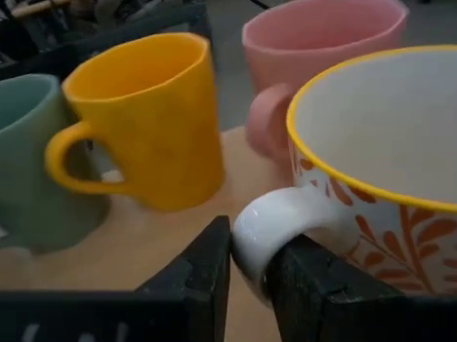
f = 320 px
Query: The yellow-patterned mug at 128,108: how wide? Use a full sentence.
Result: From the image, the width of the yellow-patterned mug at 128,108 is estimated at 91 millimetres.
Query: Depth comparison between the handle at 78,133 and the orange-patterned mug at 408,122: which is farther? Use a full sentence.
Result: Of the handle at 78,133 and the orange-patterned mug at 408,122, the camera is farther from the handle.
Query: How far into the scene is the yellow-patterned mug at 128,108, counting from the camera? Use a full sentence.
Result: From the lens, the yellow-patterned mug at 128,108 is about 161 millimetres away.
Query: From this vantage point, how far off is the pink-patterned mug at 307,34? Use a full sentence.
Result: From where the picture was taken, the pink-patterned mug at 307,34 is about 211 millimetres away.
